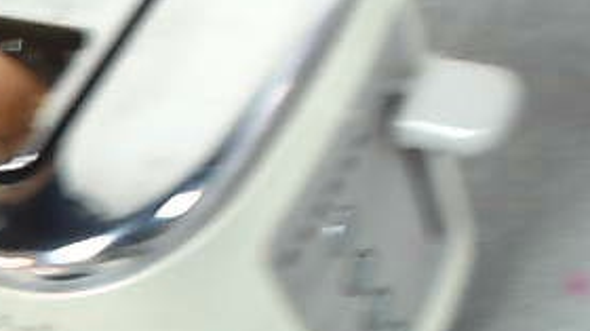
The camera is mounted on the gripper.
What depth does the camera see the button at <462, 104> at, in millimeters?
255 millimeters
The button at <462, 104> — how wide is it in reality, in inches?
1.2 inches
